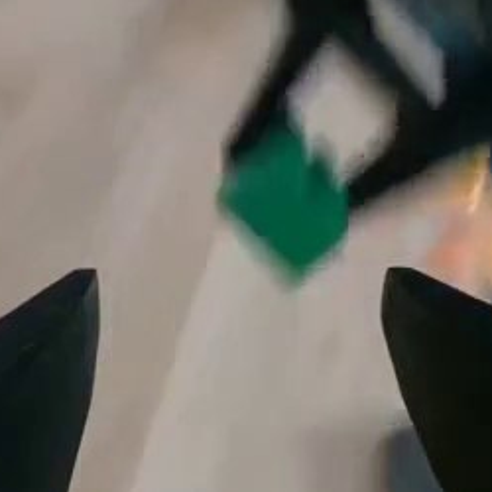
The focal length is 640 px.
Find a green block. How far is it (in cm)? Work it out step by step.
Position in the image: (282, 193)
Opposite edges: (246, 156), (335, 247)
Size in the image = √((335 - 246)² + (247 - 156)²) = 127 px
Actual size ≈ 3.3 cm
Distance = focal length · actual size / size in the image = 640 · 3.3 / 127 = 16.6 cm
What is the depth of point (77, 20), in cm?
39.9
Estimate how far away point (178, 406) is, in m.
0.321
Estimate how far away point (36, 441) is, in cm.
7.4
